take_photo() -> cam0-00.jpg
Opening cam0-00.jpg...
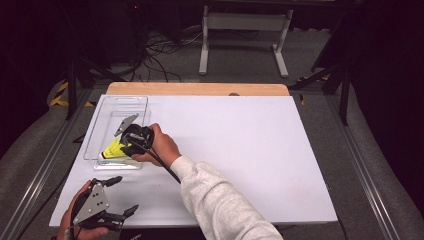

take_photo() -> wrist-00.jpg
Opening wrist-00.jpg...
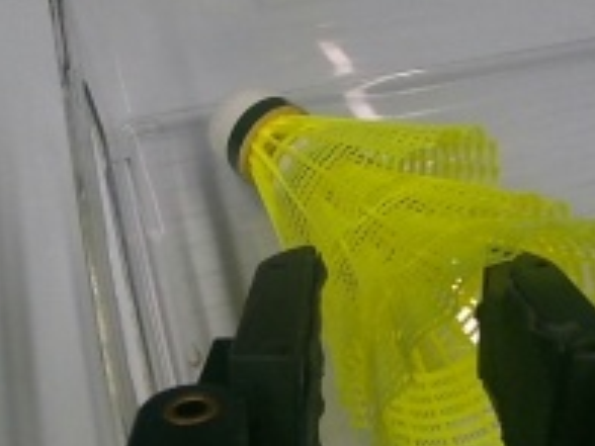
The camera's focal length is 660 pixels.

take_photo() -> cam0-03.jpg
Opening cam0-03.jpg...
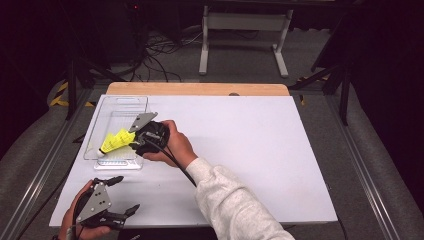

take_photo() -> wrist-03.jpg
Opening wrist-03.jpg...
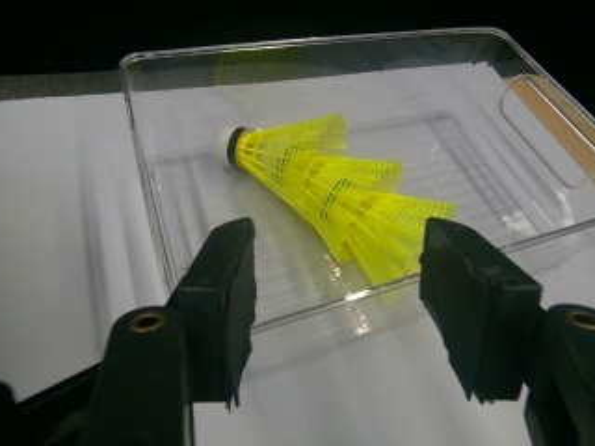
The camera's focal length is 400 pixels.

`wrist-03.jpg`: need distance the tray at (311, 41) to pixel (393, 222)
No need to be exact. around 12 centimetres
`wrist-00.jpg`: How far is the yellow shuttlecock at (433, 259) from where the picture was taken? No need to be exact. around 13 centimetres
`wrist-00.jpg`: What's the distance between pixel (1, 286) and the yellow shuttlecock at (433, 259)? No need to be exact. around 13 centimetres
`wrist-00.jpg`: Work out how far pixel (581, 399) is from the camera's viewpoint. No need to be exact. around 7 centimetres
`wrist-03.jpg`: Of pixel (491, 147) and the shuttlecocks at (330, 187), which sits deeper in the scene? pixel (491, 147)
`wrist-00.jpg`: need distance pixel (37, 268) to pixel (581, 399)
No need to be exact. around 16 centimetres
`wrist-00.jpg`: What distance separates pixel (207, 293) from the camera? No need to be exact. around 19 centimetres
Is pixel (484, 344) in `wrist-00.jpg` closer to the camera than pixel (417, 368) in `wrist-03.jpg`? yes
